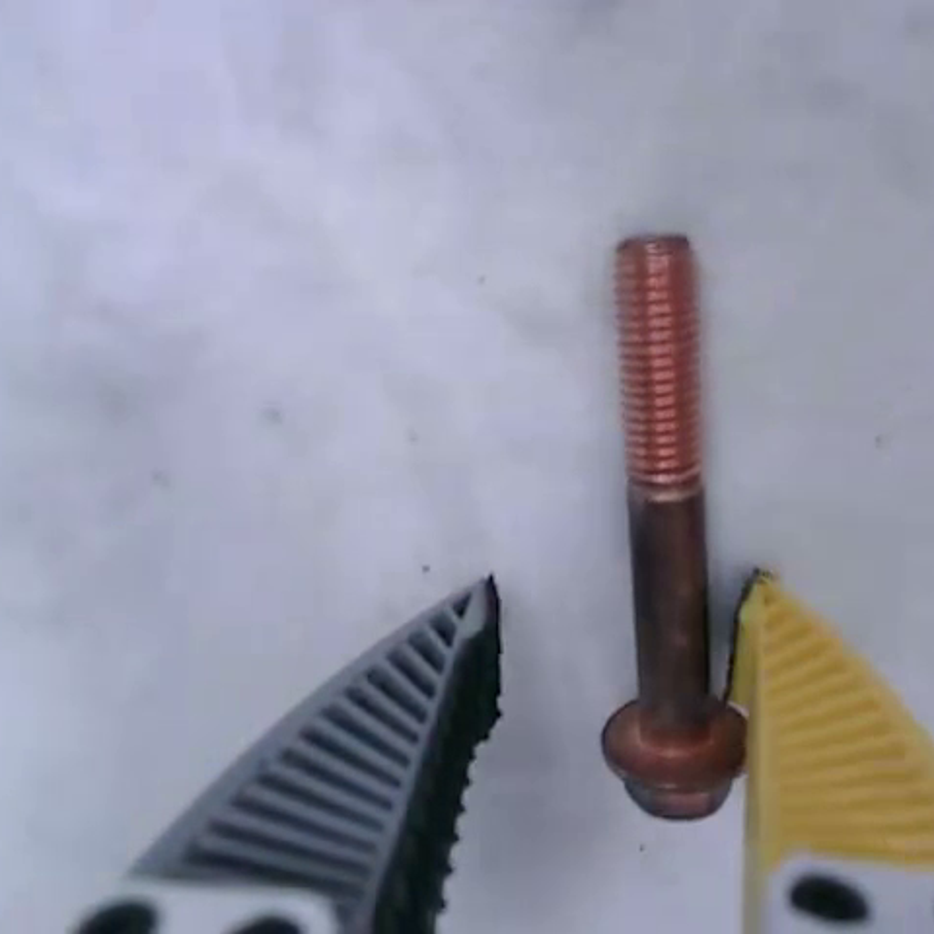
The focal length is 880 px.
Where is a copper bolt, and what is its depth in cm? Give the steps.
Location: (672, 744)
Opposite edges: (673, 236), (673, 818)
Size in the image = 818 - 236 = 582 px
Actual size ~ 7.2 cm
Distance = focal length * actual size / size in the image = 880 * 7.2 / 582 = 10.9 cm
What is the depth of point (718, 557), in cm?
11.5
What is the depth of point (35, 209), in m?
0.10
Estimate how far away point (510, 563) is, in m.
0.12
